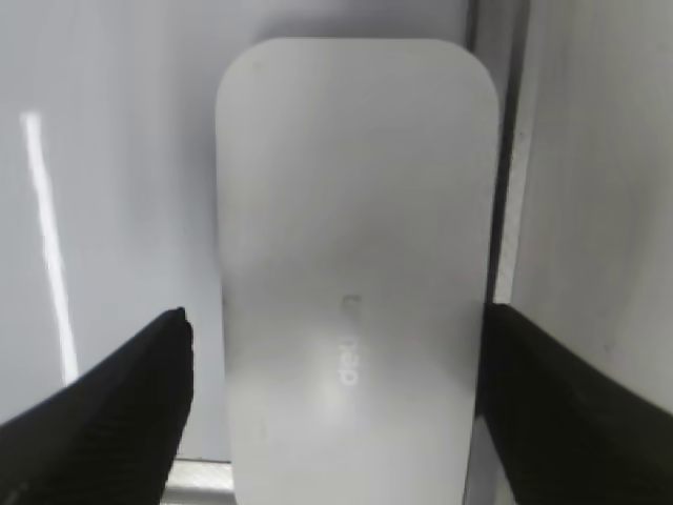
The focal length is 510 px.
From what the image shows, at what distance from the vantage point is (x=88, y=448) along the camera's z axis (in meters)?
0.071

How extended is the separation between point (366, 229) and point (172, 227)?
6.9cm

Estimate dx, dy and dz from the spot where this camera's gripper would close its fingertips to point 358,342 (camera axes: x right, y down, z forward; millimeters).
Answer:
(6, 2, 11)

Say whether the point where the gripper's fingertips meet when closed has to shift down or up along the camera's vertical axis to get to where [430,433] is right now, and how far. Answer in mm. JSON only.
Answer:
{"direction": "down", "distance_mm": 28}

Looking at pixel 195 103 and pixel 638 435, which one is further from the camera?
pixel 195 103

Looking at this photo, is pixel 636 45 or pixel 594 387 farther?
pixel 636 45

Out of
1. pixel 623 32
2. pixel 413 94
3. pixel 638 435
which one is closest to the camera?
pixel 638 435

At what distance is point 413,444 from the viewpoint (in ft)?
0.455

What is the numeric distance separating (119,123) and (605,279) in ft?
0.508

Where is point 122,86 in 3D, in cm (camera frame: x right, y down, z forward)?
(-6.2, -4.2, 15.0)

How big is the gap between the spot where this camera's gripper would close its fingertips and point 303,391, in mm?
24

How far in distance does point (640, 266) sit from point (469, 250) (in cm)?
7.0

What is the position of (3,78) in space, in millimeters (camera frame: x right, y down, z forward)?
(-98, -45, 152)

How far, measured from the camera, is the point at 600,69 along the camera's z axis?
14.4cm

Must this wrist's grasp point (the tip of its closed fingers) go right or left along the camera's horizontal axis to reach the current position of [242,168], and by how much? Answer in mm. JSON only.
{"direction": "left", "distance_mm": 22}

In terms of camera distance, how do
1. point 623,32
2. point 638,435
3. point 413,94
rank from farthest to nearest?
point 623,32, point 413,94, point 638,435

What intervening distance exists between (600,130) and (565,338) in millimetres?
66

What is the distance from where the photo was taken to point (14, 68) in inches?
5.95

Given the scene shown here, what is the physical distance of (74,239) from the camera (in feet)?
0.541

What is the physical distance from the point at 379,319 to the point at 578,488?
6.0 cm

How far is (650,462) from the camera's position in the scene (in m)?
0.064

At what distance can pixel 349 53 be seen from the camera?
11.6 centimetres

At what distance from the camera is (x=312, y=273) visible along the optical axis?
0.128 metres

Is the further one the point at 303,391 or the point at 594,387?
the point at 303,391

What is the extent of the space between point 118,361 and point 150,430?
0.59 inches

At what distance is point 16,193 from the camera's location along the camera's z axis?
162mm

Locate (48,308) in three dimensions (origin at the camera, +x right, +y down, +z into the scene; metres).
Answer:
(-0.096, 0.025, 0.173)
